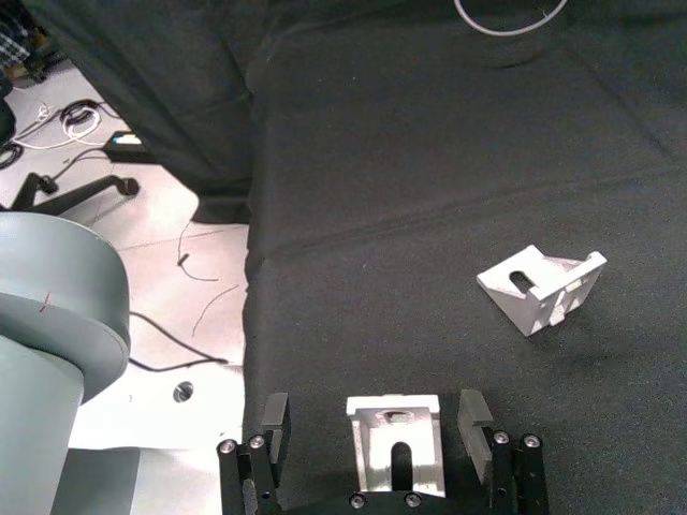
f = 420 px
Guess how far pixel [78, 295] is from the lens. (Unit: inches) 10.7
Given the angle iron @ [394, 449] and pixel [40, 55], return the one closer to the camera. angle iron @ [394, 449]
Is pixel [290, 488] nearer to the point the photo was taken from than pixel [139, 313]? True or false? True.
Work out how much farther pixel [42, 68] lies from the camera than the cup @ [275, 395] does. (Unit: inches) Not found.
